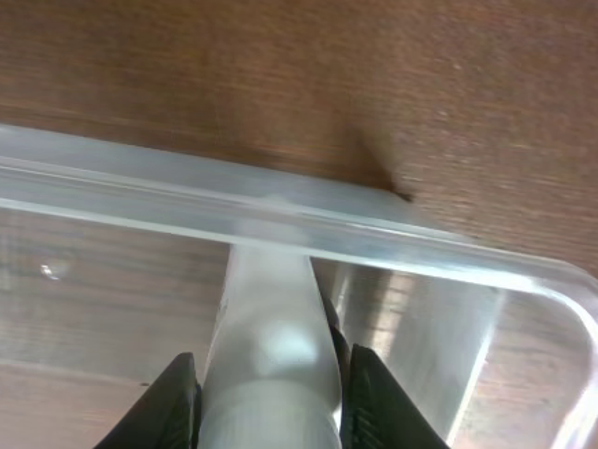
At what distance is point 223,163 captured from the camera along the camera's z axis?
0.177 meters

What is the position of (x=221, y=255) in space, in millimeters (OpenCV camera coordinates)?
(-34, 13, 190)

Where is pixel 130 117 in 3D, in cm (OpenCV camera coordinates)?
(-6.6, -4.2, 16.8)

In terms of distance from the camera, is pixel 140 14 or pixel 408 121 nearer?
pixel 140 14

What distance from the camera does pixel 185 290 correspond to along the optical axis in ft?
0.636

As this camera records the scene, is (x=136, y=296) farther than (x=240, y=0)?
Yes

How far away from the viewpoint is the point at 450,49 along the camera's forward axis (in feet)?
0.565

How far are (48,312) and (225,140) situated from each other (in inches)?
4.45

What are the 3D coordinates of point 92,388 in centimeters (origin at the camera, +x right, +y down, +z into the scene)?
(-10.0, 7.9, 20.6)

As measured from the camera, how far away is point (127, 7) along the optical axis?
15.5 centimetres

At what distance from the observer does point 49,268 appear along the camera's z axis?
18.5 cm

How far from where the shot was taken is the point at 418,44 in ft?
0.559

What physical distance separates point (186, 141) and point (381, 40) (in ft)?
0.275

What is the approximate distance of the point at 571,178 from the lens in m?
0.194

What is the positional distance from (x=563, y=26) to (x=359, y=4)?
0.077m

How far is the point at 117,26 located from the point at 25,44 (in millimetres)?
36

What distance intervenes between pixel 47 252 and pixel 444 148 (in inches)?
6.78

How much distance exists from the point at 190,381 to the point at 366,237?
0.045m

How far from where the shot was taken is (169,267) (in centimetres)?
19.0

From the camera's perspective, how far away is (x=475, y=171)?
0.620 feet
